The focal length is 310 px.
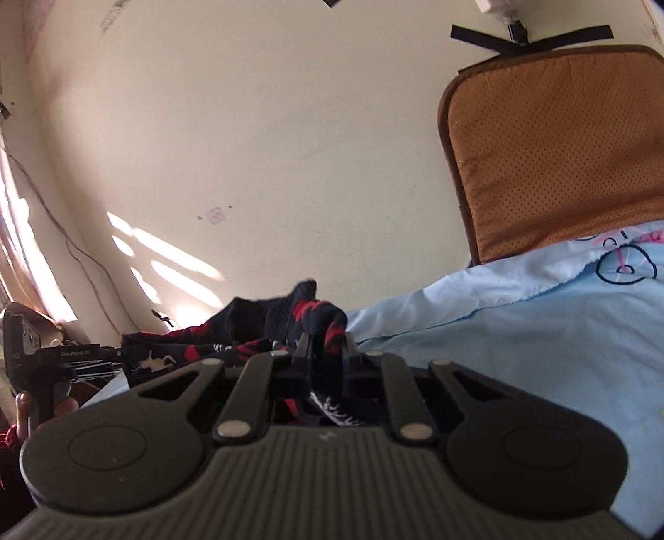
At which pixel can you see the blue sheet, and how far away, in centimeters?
(519, 353), 21.0 centimeters

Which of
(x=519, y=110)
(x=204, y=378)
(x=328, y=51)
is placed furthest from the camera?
(x=328, y=51)

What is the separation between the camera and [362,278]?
36.7 centimetres

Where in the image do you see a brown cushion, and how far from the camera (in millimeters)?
[560, 146], 197 millimeters

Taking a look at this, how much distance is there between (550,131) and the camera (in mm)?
196

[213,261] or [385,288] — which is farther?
[213,261]

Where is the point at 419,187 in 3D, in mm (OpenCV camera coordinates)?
(91, -81, 289)

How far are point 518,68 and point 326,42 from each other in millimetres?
189

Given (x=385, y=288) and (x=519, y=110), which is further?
(x=385, y=288)

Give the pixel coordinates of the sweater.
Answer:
(266, 320)

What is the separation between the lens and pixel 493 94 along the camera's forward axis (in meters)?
0.20

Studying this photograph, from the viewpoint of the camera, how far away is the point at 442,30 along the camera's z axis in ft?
0.68

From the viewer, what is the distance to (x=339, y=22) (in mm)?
235

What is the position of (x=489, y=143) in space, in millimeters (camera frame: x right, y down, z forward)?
(143, -111, 228)

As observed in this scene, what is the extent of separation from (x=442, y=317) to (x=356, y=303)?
119 millimetres

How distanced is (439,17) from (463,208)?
0.638ft

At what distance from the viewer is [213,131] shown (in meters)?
0.35

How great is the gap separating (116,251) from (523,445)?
0.77 metres

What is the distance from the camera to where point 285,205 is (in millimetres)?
360

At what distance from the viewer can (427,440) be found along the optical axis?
0.176 feet
